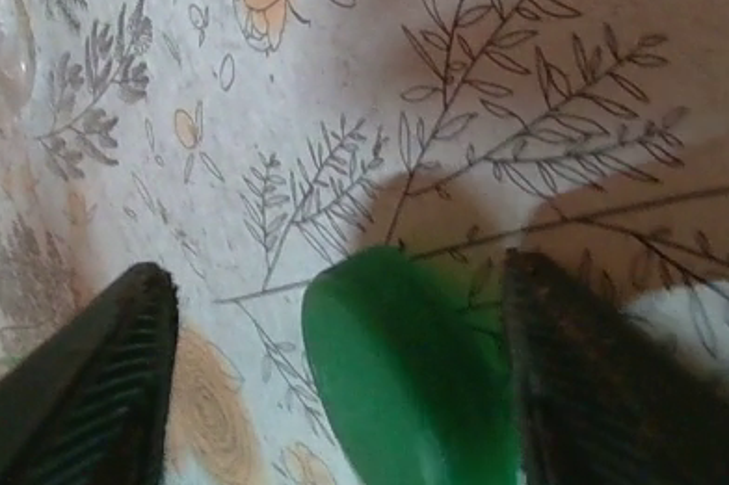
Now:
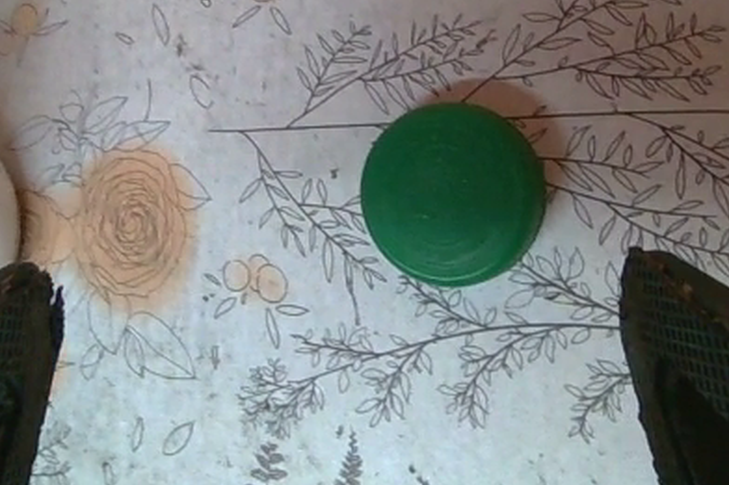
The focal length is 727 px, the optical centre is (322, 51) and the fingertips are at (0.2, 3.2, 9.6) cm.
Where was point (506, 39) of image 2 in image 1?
[398, 137]
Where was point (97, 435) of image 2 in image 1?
out of view
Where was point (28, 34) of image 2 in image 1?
[83, 222]
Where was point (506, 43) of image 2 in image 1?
[401, 142]
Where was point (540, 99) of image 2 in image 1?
[467, 216]
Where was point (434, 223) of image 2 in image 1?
[379, 461]
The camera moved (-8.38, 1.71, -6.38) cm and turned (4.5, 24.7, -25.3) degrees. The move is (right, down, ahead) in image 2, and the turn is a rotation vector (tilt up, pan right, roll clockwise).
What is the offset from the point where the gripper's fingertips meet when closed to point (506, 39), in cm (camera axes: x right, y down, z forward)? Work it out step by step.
Same point in image 1: (398, 137)
Lens distortion: small
With the camera's turn undone = (398, 137) rotated by (-4.5, -24.7, 25.3) degrees = (22, 155)
Shift in x = 22 - 506 = -484 px
Pixels from centre = 22 - 322 = -300 px
Depth = (focal length * move right - pixels from centre * move ahead) / shift = (727 * (-8.38) - (-300) * (-6.38)) / (-484) = (-6092.26 - 1914) / (-484) = -8006.26 / (-484) = 16.5 cm
Right of the camera = (x - centre x) * depth / focal length = (506 - 322) * 16.5 / 727 = 4.2 cm
Down from the camera = (y - centre y) * depth / focal length = (39 - 51) * 16.5 / 727 = -0.3 cm
From the fingertips = (right, down, depth) - fingertips = (4.2, -0.3, 16.5) - (0.2, 3.2, 9.6) = (4.0, -3.5, 6.9) cm
Would the fingertips close on that exact spot? no
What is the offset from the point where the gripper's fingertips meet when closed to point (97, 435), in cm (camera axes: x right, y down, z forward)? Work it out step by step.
Same point in image 1: out of view, so can't triangulate
Depth ≈ 19.9 cm
Right of the camera = (x - centre x) * depth / focal length = (97 - 322) * 19.9 / 727 = -6.2 cm
Down from the camera = (y - centre y) * depth / focal length = (435 - 51) * 19.9 / 727 = 10.5 cm
From the fingertips = (right, down, depth) - fingertips = (-6.2, 10.5, 19.9) - (0.2, 3.2, 9.6) = (-6.4, 7.3, 10.3) cm
Would the fingertips close on that exact spot? no
